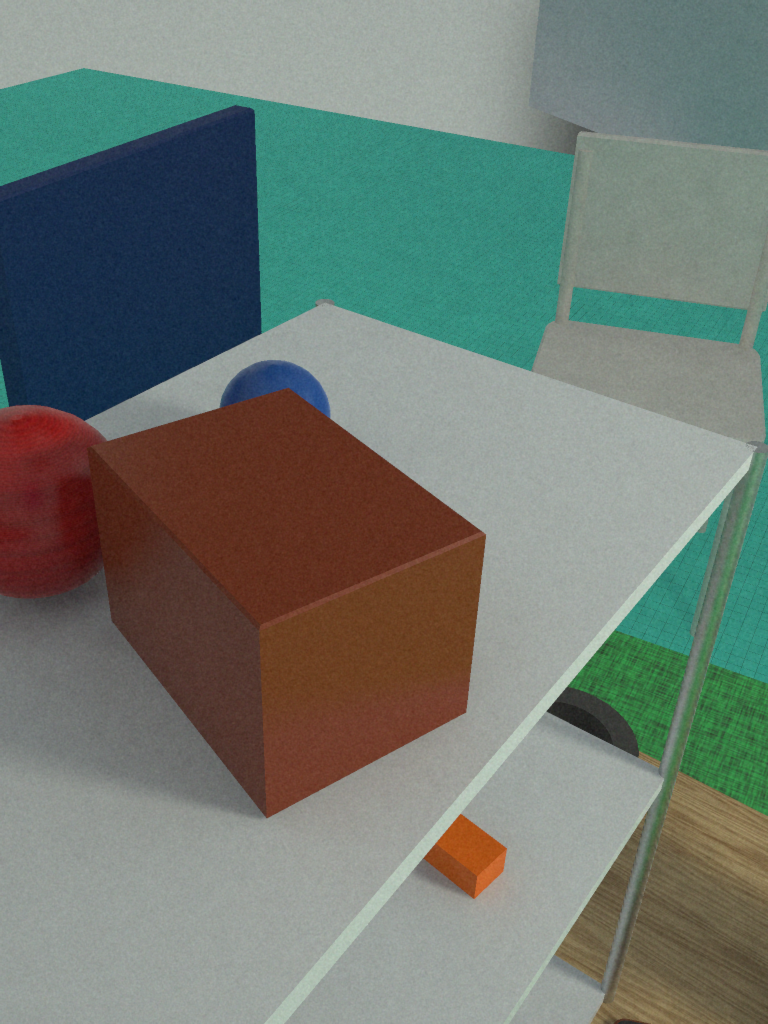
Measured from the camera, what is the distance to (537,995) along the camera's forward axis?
614mm

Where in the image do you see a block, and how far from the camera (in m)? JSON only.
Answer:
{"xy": [468, 856], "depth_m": 0.450}

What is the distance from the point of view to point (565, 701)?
75.8 cm

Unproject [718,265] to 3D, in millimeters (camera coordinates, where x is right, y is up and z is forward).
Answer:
(665, 490, 2094)

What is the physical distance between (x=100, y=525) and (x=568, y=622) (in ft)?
0.459

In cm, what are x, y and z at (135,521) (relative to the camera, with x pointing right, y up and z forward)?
(-6.2, -0.2, 26.3)

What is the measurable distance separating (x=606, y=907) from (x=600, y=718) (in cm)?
12.9

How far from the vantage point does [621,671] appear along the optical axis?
857mm

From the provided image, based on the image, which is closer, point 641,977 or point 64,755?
point 64,755

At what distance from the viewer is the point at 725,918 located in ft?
2.199

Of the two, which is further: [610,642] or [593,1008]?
[610,642]

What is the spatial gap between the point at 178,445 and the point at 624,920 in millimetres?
426

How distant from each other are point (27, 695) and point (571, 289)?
6.672 ft

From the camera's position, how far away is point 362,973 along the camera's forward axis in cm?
42.1

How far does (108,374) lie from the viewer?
5.445ft

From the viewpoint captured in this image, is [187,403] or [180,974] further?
[187,403]

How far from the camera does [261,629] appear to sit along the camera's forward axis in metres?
0.220

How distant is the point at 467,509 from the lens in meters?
0.367
